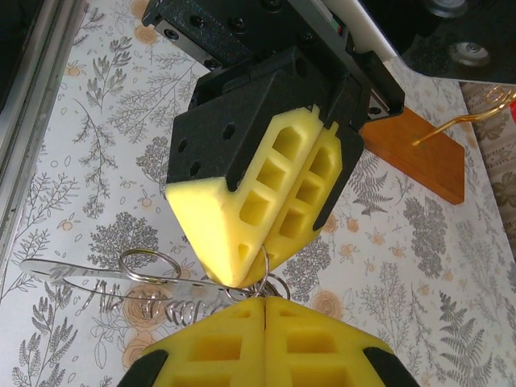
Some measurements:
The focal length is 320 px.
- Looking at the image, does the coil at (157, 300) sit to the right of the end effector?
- No
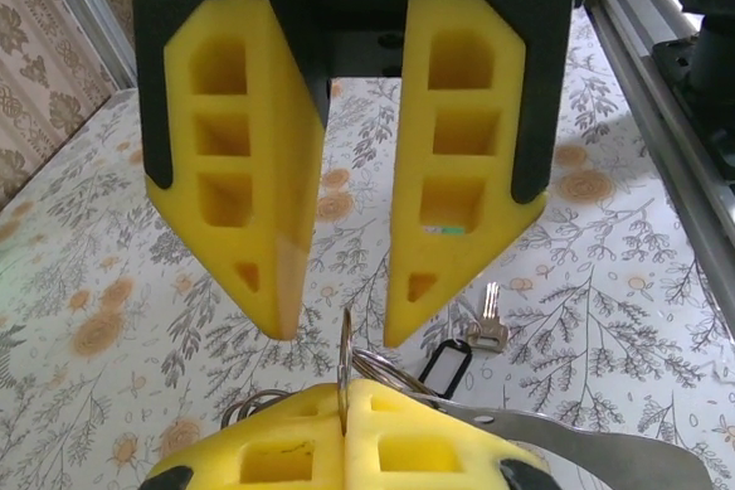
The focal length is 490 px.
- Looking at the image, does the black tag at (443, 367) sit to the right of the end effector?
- Yes
